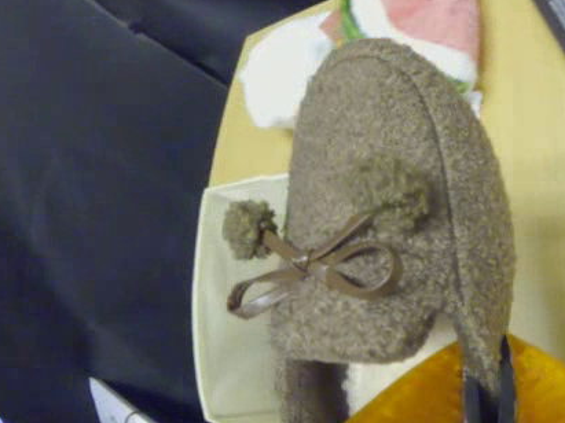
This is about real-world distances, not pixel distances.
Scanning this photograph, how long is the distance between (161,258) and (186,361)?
1.076ft

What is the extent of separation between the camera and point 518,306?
349 millimetres

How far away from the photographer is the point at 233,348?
0.438 meters

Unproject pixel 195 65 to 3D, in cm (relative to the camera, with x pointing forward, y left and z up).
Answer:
(111.8, 26.3, 41.2)

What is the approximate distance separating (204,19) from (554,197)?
34.78 inches

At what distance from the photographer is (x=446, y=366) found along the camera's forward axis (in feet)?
0.404

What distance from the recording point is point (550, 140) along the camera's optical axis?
14.09 inches

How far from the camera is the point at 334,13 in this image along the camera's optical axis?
513 millimetres

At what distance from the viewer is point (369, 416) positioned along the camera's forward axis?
0.338 feet

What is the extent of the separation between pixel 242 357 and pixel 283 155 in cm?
33.3

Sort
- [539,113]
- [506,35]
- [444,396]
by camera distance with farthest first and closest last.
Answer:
[506,35] > [539,113] > [444,396]

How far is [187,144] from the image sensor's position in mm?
1143

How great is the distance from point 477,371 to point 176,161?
1.088 metres

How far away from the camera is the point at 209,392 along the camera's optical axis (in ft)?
1.339

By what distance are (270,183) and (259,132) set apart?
0.325 m

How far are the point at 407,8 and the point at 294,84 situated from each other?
0.181 metres

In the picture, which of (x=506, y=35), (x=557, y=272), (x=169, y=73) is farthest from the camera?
(x=169, y=73)

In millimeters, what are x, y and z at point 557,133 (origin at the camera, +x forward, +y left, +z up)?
(354, -258, 83)

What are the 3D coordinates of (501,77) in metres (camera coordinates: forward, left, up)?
(0.416, -0.231, 0.168)

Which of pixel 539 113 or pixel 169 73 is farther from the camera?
pixel 169 73

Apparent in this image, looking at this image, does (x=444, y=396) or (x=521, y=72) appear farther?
(x=521, y=72)

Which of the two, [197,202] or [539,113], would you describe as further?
[197,202]

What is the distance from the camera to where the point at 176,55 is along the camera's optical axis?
1.073 metres
